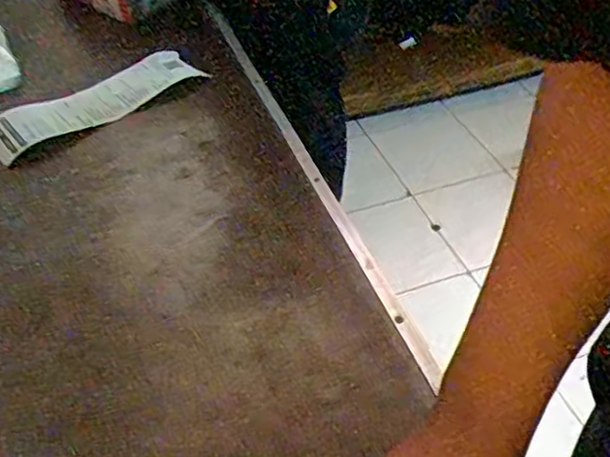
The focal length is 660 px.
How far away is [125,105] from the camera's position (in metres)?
0.731

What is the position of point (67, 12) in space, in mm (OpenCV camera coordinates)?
(-362, -330, 990)

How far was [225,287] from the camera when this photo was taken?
0.554 metres

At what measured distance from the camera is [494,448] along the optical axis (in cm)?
34.5

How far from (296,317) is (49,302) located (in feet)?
0.663

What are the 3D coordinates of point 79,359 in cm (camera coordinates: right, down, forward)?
(-17.2, 10.0, 49.5)

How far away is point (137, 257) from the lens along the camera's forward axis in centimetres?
57.7

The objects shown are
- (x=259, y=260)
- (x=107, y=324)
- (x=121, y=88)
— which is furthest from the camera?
(x=121, y=88)

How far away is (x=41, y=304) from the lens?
0.523 meters

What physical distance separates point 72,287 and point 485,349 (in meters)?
0.342

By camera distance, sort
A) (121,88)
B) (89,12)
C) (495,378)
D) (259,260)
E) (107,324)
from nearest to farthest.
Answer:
(495,378), (107,324), (259,260), (121,88), (89,12)

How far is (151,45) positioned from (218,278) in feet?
1.949

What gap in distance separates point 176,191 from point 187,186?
0.044 ft

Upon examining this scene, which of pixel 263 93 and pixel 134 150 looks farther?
pixel 263 93

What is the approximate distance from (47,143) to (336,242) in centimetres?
32.7

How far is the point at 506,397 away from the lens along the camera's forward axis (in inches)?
14.08

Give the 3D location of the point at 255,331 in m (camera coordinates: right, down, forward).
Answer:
(-0.040, 0.083, 0.528)

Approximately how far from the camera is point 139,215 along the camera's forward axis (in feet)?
2.010

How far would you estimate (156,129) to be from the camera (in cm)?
69.9

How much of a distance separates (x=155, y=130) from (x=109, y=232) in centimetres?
14.9

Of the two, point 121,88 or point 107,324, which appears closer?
point 107,324

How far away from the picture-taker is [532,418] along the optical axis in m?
0.347
